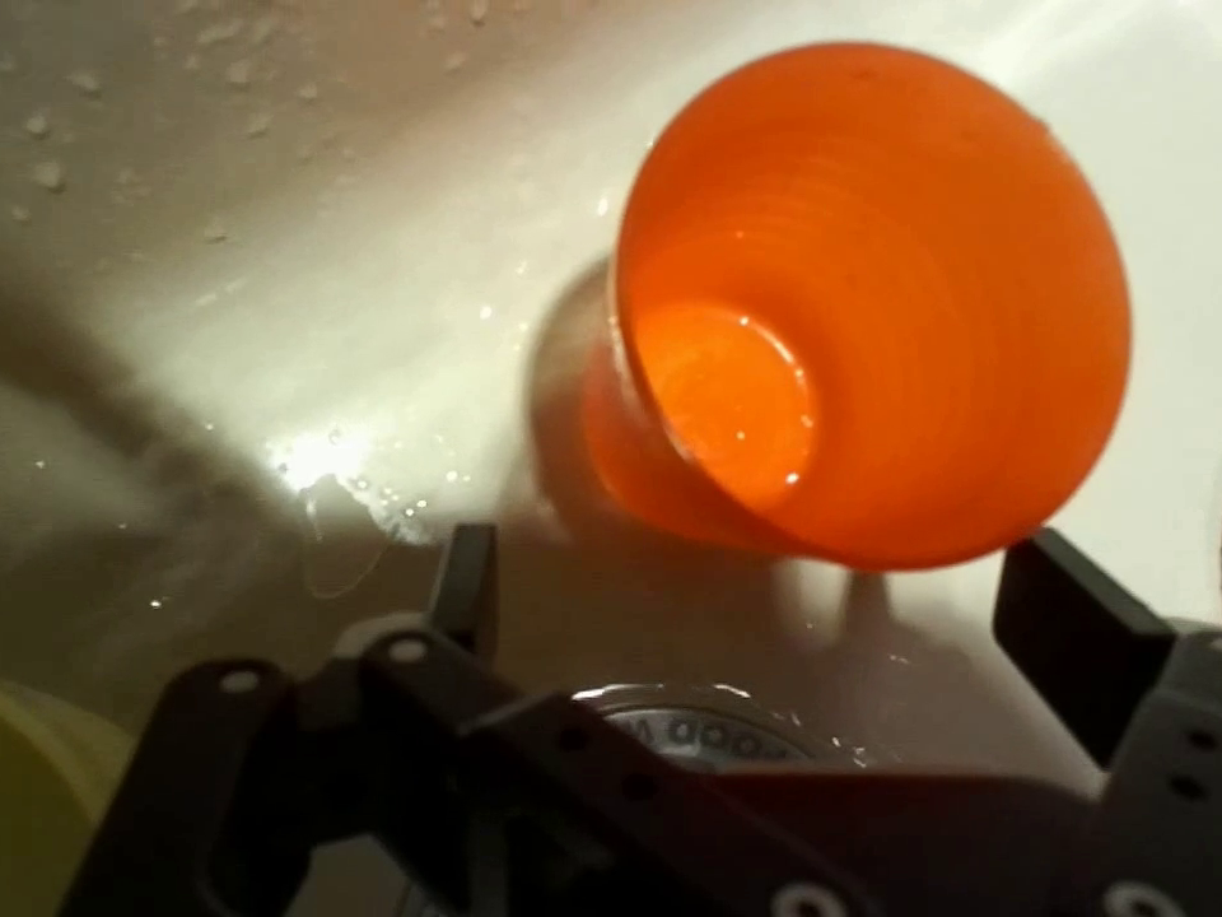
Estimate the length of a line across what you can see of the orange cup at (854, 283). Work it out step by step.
Actual span ≈ 7.8 cm
Edge pixels: (676, 116), (1075, 491)
Span in pixels = √((1075 - 676)² + (491 - 116)²) = 548 px
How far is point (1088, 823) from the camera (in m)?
0.078
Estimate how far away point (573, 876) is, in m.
0.083
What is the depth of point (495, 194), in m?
0.208
